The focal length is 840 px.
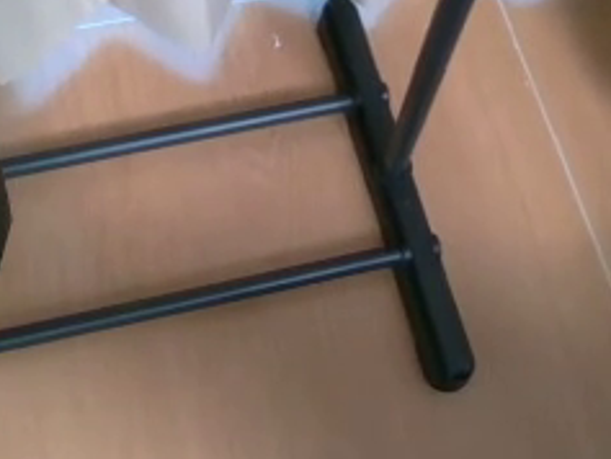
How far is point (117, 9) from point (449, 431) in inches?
20.52

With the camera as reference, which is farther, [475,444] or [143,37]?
[143,37]

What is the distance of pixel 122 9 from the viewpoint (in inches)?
32.52

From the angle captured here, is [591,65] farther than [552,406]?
Yes

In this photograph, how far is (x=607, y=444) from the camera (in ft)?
2.430

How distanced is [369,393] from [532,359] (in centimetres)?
14.8

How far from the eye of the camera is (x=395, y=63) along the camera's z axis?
2.874 feet

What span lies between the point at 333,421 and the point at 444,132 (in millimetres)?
306

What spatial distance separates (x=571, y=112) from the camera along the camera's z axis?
865 mm

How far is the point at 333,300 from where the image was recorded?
2.531 feet

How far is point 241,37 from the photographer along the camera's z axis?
2.864ft

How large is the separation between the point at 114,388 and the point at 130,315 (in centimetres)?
6.3

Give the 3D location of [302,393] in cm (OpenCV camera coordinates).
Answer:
(-0.3, 14.0, 73.9)

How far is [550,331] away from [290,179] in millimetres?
275

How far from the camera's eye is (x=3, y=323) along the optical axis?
2.432 feet

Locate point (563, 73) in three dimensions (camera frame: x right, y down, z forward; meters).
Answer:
(0.264, -0.162, 0.882)

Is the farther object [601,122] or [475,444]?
[601,122]

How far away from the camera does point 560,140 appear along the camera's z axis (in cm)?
85.1

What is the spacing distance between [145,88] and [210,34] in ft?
0.290

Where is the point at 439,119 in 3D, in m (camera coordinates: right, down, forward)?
(0.132, -0.111, 0.852)

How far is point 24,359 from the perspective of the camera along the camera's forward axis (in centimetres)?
73.3
